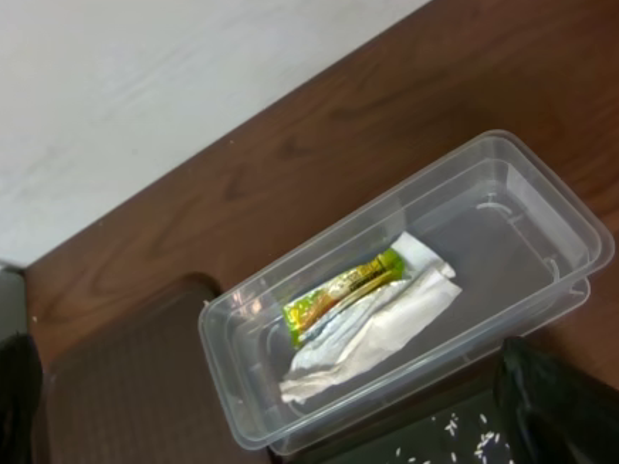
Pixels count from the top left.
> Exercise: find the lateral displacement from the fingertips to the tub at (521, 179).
21.3 centimeters to the right
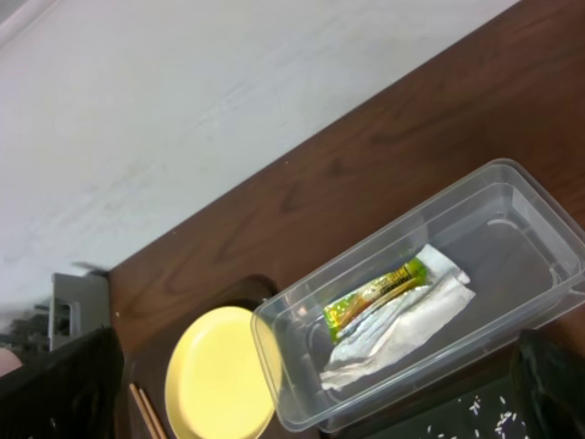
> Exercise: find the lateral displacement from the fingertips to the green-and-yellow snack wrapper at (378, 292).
7.4 centimeters to the right
